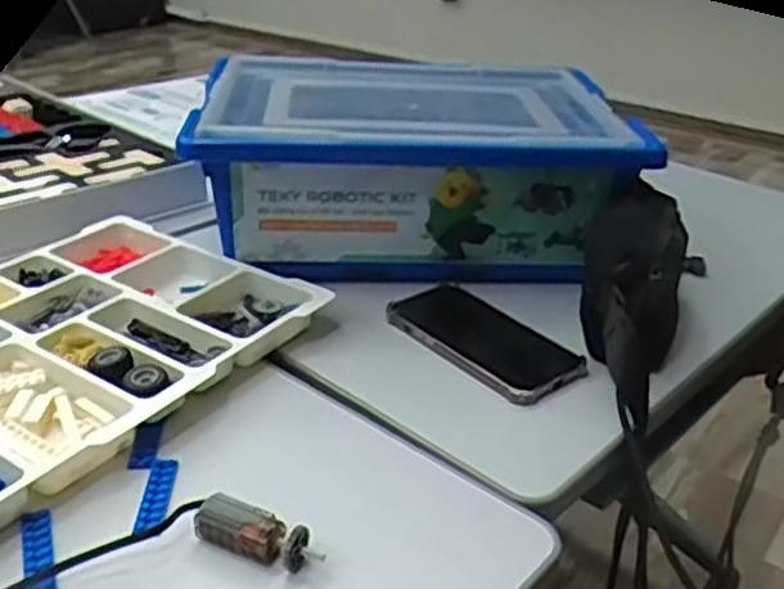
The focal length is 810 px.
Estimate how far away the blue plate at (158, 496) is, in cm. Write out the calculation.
Endpoints: (167, 459), (147, 529)
Actual size ≈ 4.5 cm
Size in pixels = √((167 − 147)² + (529 − 459)²) = 73 px
Distance = focal length × actual size ÷ size in pixels = 810 × 4.5 ÷ 73 = 49.9 cm
